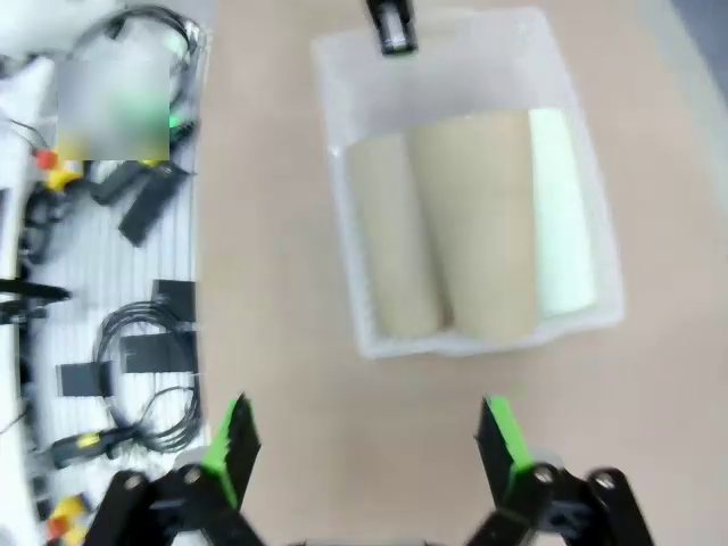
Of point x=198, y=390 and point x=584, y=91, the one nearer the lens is point x=584, y=91.
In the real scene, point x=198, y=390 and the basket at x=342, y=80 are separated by 18.0 inches, point to point.
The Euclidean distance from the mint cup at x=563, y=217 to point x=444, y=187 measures 4.2 inches.
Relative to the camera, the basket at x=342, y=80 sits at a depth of 16.6 inches.
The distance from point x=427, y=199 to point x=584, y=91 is 10.5 inches.
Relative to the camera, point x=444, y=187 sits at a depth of 10.3 inches.
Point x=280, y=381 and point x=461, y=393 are 6.8 inches apart.
